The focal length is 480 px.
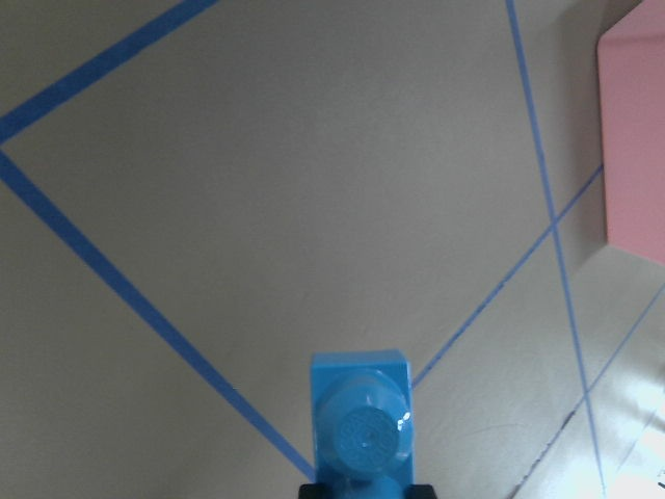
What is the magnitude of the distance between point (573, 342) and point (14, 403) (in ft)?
2.287

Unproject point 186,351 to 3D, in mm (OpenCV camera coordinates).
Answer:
(-99, 68, 328)

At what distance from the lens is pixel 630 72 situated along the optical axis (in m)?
0.514

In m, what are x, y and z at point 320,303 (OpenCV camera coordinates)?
(-0.010, 0.041, 0.389)

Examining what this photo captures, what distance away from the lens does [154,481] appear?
13.42 inches

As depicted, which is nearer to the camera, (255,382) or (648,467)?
(255,382)

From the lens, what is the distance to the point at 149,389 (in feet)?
1.046

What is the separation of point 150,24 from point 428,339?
14.62 inches

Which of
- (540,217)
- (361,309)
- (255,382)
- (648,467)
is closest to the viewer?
(255,382)

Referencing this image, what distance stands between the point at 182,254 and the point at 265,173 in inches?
3.01

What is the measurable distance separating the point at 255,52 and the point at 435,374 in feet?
1.223

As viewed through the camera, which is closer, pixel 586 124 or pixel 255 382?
pixel 255 382

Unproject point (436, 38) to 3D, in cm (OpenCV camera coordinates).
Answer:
(8.3, -17.0, 38.5)

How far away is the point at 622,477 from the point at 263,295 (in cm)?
114.0

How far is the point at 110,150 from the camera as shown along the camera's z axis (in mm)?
265

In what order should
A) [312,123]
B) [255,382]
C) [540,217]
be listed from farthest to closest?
1. [540,217]
2. [255,382]
3. [312,123]

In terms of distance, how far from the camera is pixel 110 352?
0.297 m

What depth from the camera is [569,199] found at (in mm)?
588

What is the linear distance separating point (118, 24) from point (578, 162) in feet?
1.698

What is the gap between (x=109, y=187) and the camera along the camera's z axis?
0.885 feet

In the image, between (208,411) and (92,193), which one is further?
(208,411)

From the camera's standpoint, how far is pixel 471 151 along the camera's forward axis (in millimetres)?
450

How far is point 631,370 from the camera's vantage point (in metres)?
0.915
